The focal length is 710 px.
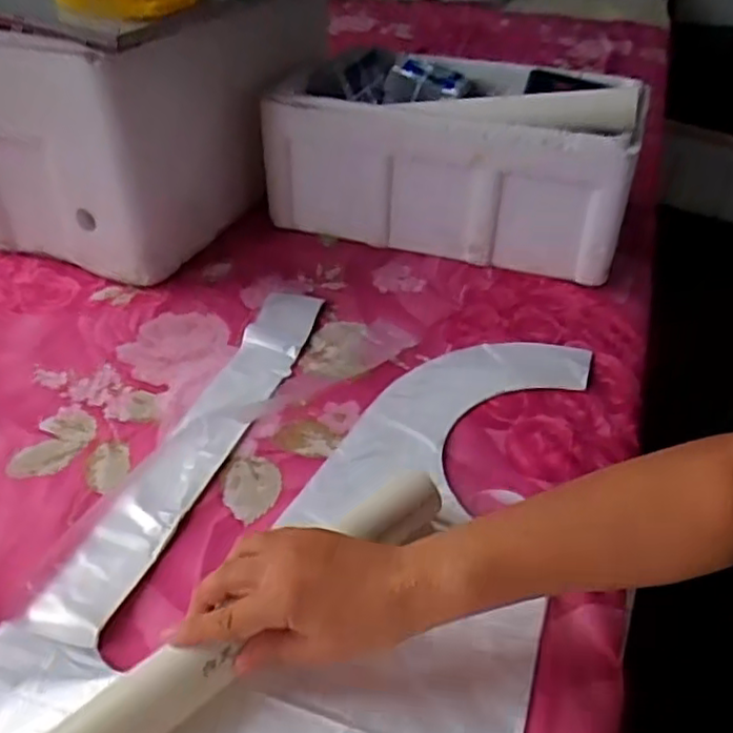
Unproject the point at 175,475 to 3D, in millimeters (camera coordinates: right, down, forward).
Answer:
(-142, 82, 535)

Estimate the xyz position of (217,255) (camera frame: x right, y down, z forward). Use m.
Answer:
(-0.158, -0.118, 0.769)

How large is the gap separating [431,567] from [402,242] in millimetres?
482

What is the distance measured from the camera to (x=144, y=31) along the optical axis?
0.606m

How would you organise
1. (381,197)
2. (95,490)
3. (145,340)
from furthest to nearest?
(381,197) → (145,340) → (95,490)

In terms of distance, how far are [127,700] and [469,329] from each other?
44.1 centimetres

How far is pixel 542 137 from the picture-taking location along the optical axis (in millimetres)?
707

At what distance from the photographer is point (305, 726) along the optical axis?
15.55 inches

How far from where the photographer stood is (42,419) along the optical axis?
1.927 feet

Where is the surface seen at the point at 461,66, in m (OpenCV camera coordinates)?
(0.117, -0.369, 0.886)

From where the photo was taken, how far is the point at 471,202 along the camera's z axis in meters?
0.756

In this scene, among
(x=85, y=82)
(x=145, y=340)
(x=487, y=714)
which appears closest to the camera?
(x=487, y=714)

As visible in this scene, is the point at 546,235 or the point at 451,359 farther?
the point at 546,235

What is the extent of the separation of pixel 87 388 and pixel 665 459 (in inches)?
18.49

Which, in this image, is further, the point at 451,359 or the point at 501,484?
the point at 451,359

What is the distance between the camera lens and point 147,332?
68.6cm

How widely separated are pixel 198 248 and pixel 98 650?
1.520 ft

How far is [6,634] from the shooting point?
0.421 m

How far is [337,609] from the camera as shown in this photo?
0.376 meters

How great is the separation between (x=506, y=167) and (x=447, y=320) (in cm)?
16.5

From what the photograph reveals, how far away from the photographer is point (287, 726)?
39.4cm

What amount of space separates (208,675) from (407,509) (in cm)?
16.2

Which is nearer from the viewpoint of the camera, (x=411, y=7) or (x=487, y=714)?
(x=487, y=714)
